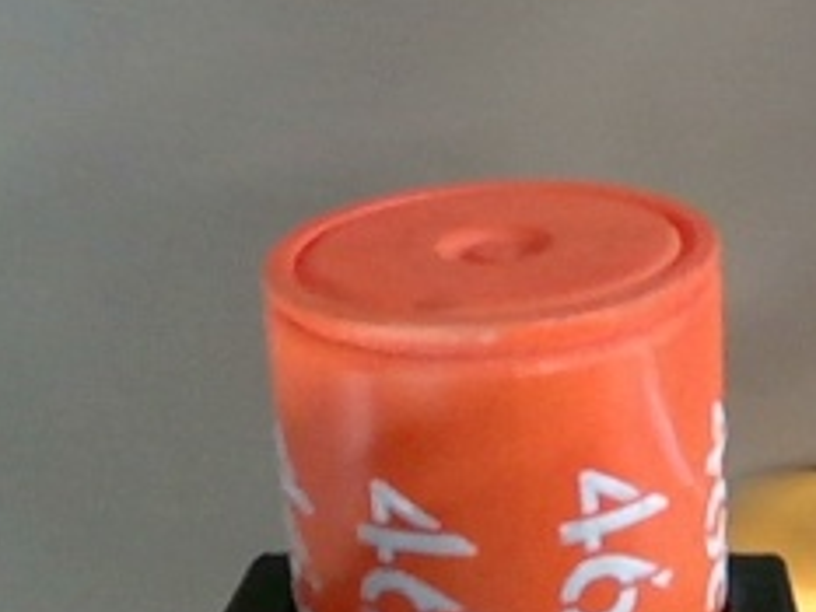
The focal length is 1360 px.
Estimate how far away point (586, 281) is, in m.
0.12
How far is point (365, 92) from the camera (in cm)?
23.7
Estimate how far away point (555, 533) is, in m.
0.12
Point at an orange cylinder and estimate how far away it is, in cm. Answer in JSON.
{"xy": [492, 351], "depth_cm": 11.4}
